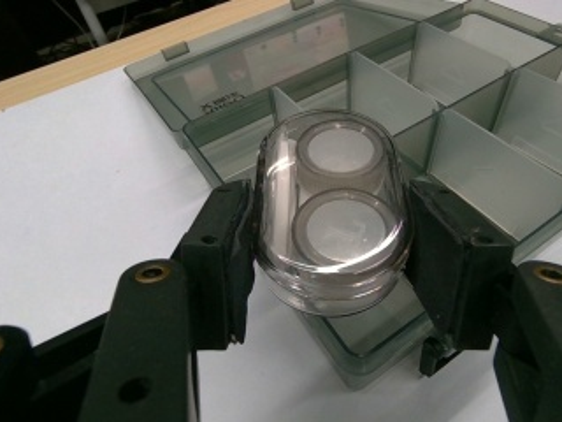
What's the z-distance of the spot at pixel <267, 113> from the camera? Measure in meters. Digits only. 0.199
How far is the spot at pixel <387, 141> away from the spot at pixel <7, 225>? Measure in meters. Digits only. 0.206
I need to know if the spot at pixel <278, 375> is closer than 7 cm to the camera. no
